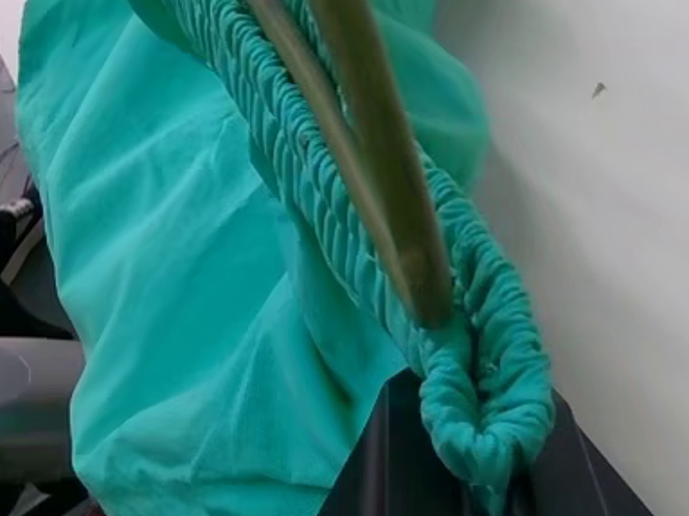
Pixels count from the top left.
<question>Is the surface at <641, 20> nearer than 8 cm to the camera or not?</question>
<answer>nope</answer>
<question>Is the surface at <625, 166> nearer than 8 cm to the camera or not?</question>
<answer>nope</answer>
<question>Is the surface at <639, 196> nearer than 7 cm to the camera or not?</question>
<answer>nope</answer>
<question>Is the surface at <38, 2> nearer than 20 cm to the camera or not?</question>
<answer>nope</answer>
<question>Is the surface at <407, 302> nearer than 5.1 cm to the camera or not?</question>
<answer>nope</answer>
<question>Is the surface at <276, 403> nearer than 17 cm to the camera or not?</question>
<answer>yep</answer>
